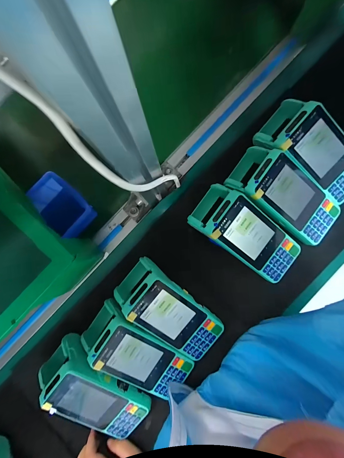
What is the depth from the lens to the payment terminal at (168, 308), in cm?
31.3
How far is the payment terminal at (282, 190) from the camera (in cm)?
30.1
